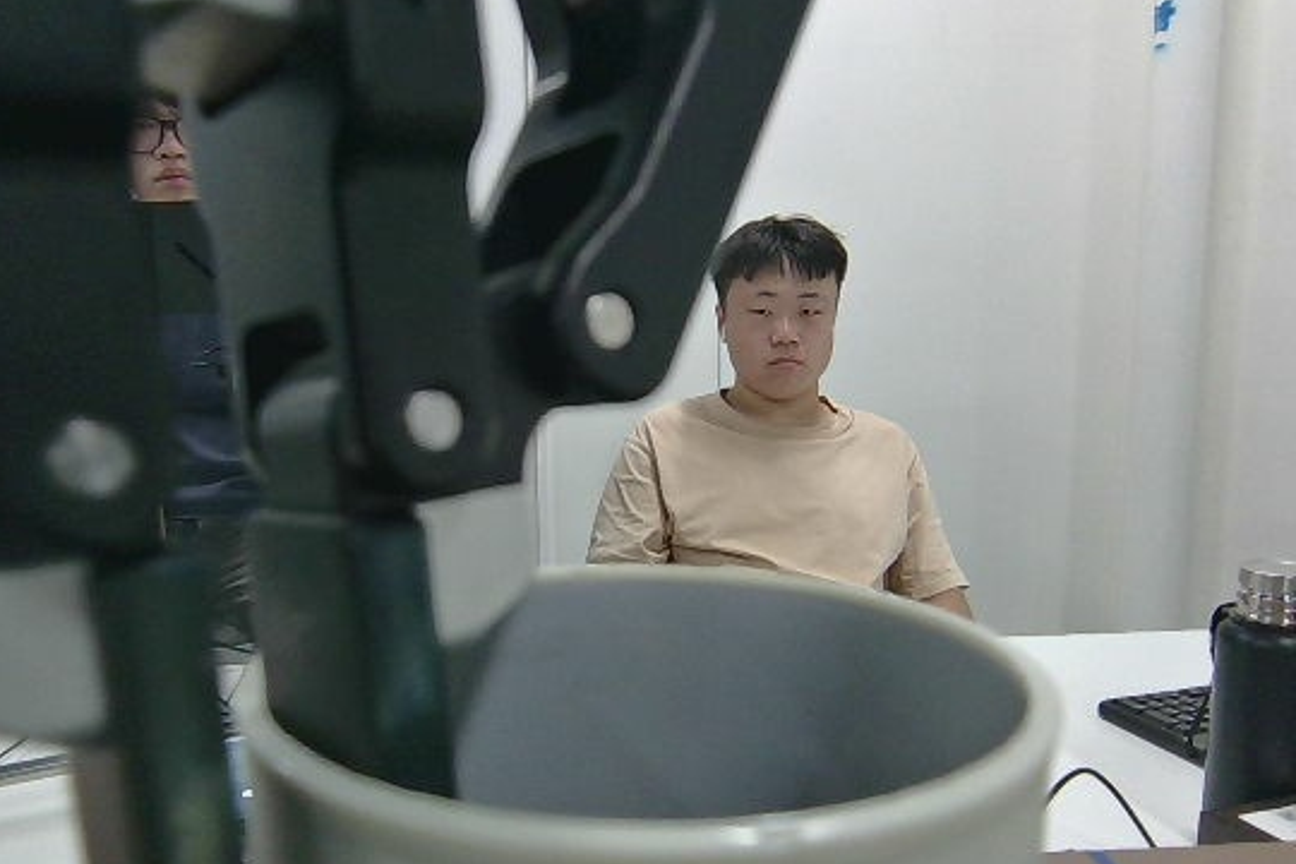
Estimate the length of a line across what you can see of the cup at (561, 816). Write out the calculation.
Real size ≈ 7.2 cm
Edge pixels: (250, 816), (1040, 816)
Size in the image = 1040 - 250 = 790 px
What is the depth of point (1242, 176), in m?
2.150
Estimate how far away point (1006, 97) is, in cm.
246.8
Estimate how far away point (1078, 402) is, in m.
2.601
